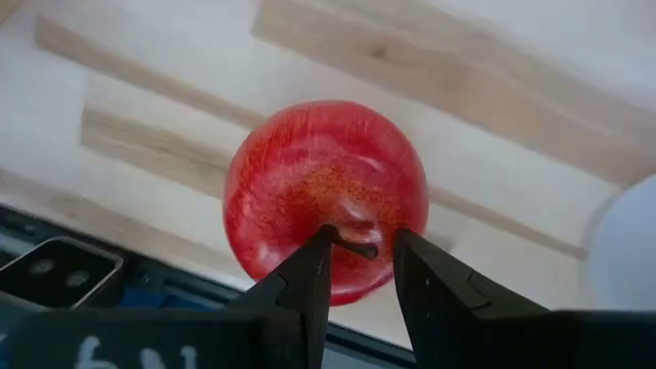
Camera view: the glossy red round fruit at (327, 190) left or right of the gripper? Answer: Left
